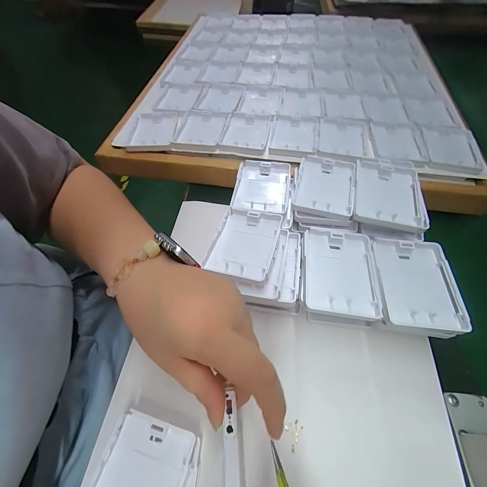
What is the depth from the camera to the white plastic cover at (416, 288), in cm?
23.5
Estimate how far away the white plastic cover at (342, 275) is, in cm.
24.1
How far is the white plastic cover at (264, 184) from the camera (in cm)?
31.8
